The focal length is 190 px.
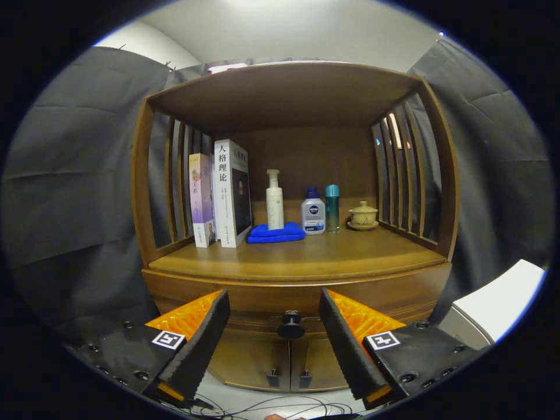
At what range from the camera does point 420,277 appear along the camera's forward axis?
0.692 feet

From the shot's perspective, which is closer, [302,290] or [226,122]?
[302,290]

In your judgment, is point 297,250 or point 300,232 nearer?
point 297,250

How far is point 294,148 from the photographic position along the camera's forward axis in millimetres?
564

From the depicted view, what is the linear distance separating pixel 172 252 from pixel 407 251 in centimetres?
46.8

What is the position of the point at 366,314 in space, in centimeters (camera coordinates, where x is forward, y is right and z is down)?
(9.4, 5.5, 7.5)

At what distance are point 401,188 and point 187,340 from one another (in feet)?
1.63

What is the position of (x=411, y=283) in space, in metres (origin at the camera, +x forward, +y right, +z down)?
(0.213, 0.196, 0.123)

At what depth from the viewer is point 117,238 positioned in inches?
23.16

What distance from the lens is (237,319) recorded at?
24.1cm

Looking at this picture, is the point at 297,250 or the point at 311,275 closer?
the point at 311,275

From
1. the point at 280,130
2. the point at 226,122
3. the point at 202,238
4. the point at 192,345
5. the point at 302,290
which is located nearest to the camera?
the point at 192,345

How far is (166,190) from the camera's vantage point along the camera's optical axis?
14.11 inches

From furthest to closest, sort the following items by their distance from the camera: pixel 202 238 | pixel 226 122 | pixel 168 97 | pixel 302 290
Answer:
pixel 226 122 → pixel 202 238 → pixel 168 97 → pixel 302 290

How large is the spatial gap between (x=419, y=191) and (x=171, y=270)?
50.1 cm

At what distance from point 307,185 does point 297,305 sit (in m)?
0.42

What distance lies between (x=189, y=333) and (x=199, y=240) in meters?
0.35

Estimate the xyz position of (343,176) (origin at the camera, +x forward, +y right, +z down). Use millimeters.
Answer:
(557, 194, -119)

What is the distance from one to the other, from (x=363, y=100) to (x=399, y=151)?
0.558 ft

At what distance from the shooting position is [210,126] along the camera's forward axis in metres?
0.48

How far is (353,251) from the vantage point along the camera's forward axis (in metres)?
0.33

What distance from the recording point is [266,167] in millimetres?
575

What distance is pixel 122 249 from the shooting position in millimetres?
598
